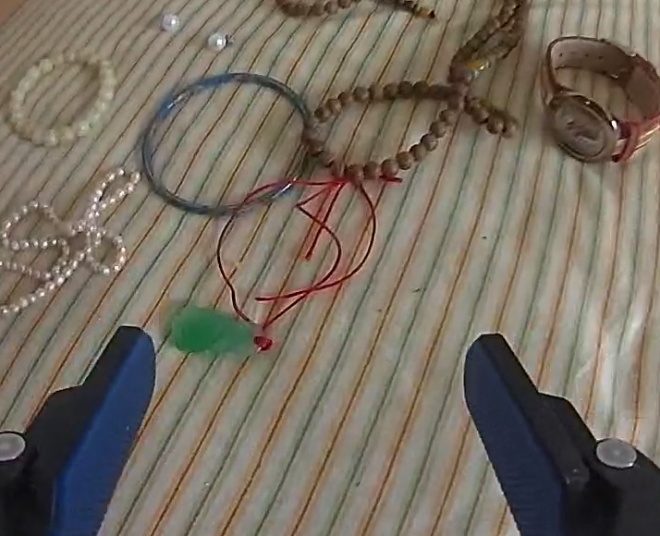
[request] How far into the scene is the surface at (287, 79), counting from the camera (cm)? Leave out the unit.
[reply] 23.7
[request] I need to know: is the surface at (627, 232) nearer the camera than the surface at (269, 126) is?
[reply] Yes
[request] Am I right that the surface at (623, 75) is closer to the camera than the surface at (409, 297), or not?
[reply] No
